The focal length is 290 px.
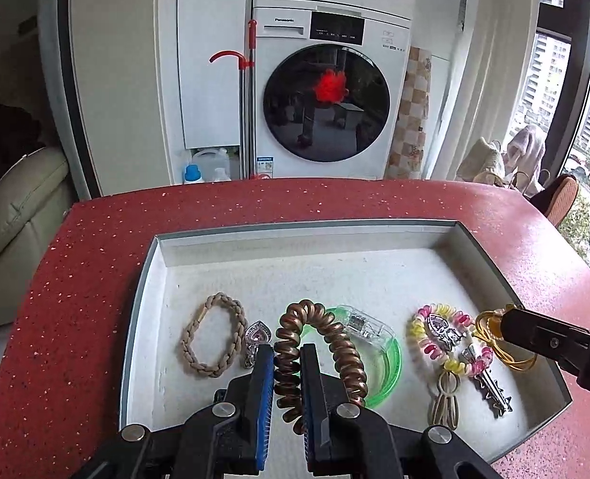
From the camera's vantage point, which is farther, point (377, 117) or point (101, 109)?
point (377, 117)

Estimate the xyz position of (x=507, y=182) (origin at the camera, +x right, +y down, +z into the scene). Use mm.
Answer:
(615, -188, 687)

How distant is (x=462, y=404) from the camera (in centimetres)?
15.6

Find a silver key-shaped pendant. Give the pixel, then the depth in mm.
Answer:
(490, 386), 160 mm

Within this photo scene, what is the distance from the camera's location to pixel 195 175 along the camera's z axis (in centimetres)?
105.4

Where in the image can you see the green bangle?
(390, 367)

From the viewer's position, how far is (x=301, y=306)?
0.416ft

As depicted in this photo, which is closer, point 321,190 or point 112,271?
point 112,271

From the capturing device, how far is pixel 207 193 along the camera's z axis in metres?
0.345

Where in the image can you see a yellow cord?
(500, 347)

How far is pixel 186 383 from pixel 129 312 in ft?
0.277

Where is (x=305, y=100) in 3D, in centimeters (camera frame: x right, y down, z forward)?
(4.3, -53.0, 102.8)

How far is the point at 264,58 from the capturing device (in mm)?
903

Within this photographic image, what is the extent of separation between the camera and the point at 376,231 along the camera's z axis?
0.262 meters

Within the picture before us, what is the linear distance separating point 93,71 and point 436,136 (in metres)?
1.425

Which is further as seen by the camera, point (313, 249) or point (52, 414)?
point (313, 249)

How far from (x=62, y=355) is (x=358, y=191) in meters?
0.367

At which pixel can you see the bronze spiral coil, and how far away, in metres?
(333,333), 0.127 metres

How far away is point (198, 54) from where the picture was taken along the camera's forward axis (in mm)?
875

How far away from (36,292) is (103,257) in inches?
3.42

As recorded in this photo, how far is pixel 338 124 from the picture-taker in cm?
110.9

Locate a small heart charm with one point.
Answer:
(256, 338)

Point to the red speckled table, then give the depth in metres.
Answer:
[46, 333], 0.177 metres
